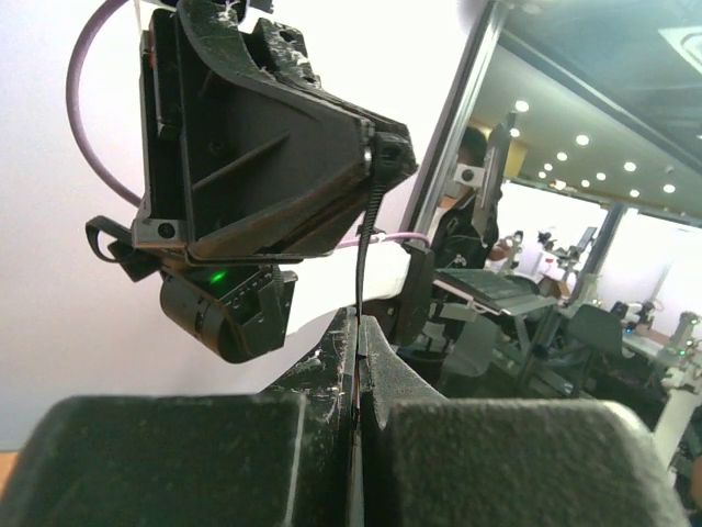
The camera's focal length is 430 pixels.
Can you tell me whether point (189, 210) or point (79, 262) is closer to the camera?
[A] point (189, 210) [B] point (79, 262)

[A]

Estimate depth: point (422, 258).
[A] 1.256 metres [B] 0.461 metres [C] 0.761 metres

[B]

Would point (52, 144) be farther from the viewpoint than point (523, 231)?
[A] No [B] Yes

[A]

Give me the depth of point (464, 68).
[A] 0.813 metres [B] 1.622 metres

[A]

